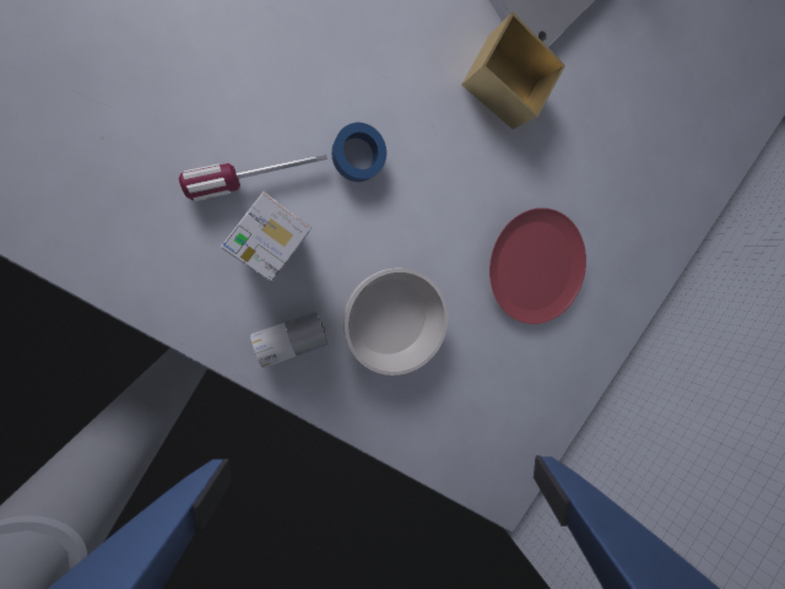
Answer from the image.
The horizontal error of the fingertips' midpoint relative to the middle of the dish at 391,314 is 7 centimeters.
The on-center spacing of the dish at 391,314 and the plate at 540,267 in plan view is 19 centimeters.
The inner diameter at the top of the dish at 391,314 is 10 centimeters.
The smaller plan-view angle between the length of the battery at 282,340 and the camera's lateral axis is 16°.
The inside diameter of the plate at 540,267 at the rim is 13 centimeters.
